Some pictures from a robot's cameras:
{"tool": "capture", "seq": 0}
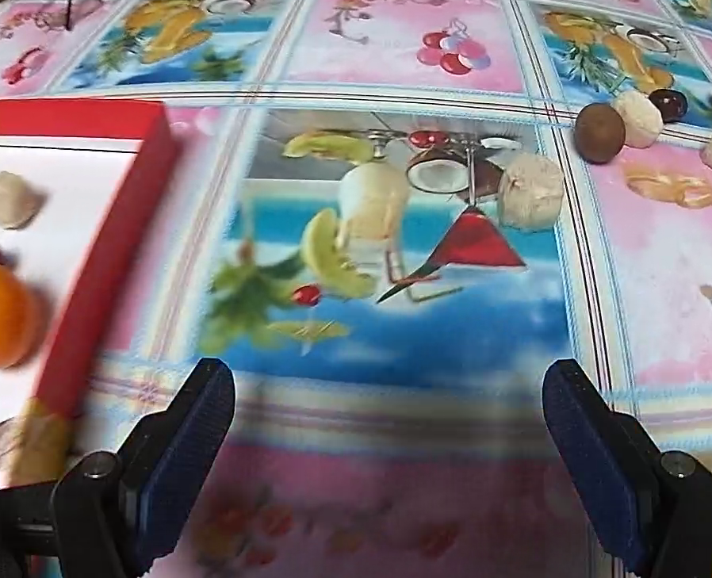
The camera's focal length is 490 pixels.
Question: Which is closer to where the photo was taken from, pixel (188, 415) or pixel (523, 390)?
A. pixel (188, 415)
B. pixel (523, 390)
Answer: A

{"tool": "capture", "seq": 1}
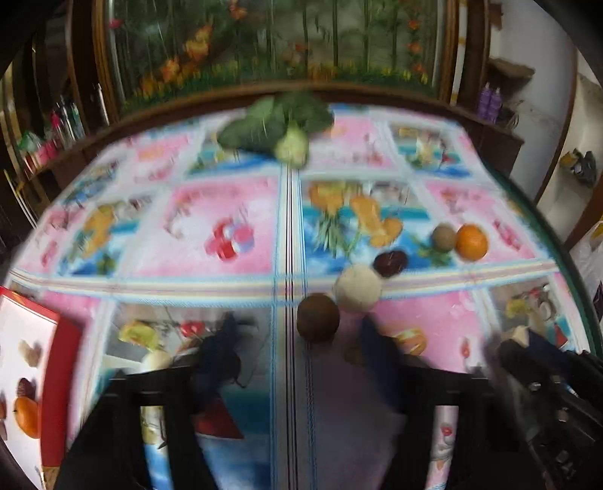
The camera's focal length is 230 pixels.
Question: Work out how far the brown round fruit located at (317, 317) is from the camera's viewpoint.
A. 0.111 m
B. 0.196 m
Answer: A

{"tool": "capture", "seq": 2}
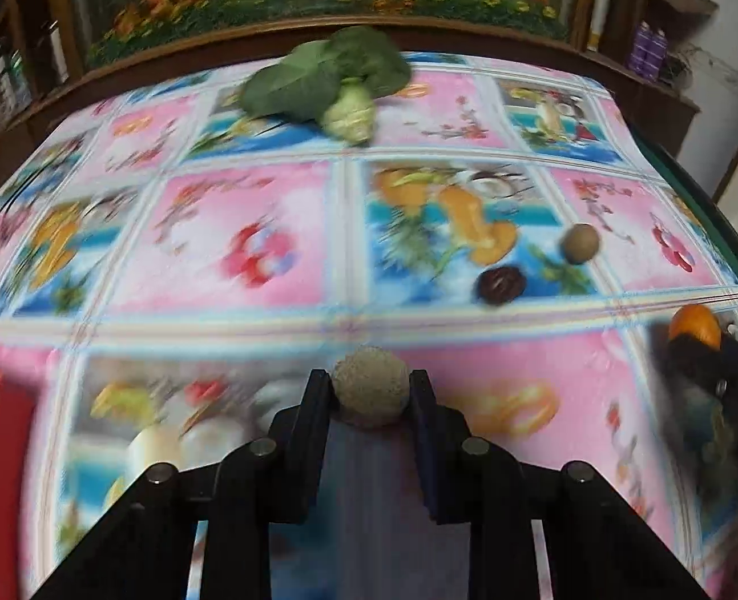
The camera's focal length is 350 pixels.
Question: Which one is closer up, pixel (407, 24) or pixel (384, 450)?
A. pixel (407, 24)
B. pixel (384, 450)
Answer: B

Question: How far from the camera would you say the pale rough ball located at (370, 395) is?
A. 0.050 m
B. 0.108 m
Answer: B

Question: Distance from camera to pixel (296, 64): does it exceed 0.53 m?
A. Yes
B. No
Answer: B

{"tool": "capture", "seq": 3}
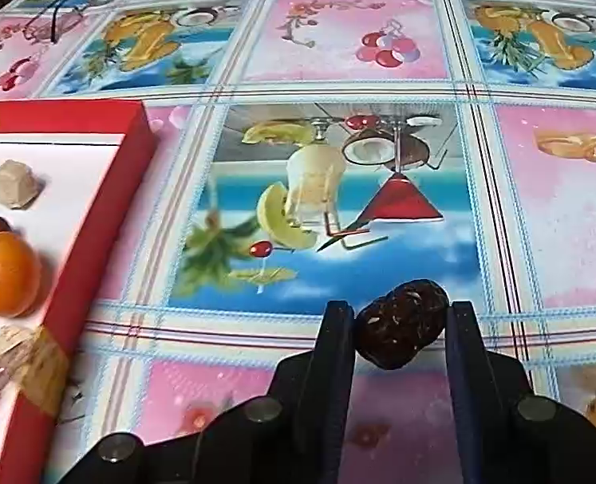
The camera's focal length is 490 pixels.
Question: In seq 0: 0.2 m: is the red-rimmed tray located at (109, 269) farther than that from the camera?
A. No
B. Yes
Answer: A

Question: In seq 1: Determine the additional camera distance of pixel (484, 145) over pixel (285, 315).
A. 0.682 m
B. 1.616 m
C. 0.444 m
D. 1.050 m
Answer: A

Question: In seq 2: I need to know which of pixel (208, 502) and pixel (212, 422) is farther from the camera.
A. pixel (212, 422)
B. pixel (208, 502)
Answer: A

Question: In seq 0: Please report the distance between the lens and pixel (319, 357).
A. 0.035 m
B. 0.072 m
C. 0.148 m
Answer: C

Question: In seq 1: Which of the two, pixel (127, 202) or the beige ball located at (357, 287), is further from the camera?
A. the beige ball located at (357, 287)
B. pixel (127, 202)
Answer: B

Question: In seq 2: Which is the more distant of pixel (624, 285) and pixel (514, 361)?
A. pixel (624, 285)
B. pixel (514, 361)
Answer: A

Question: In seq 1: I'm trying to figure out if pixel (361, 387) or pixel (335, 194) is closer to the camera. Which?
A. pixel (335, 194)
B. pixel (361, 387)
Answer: B

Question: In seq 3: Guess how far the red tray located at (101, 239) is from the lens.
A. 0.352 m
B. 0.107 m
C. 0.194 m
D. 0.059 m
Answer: C

